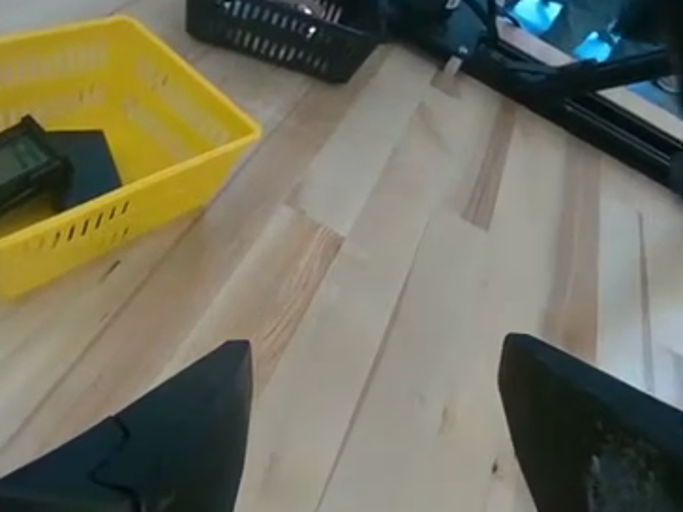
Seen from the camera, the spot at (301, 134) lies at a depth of 16.8 in.
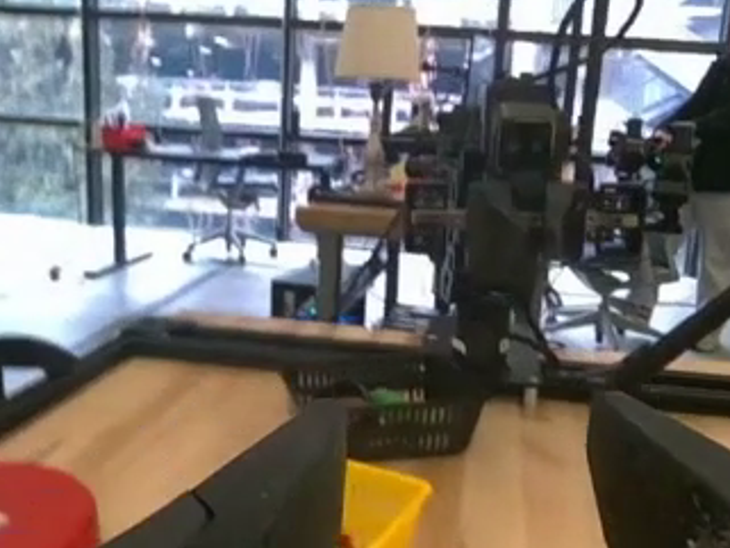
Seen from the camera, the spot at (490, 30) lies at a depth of 158.6 in.
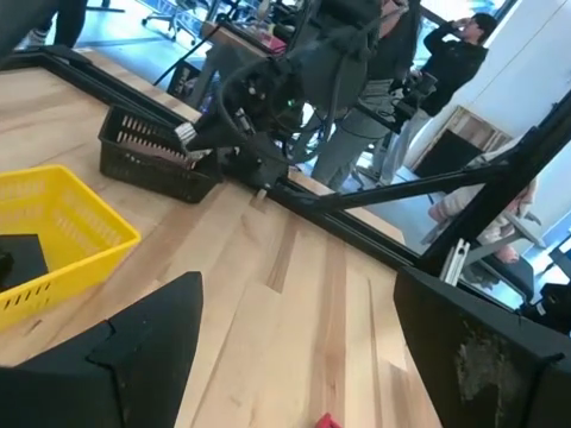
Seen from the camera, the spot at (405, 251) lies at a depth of 27.4 in.
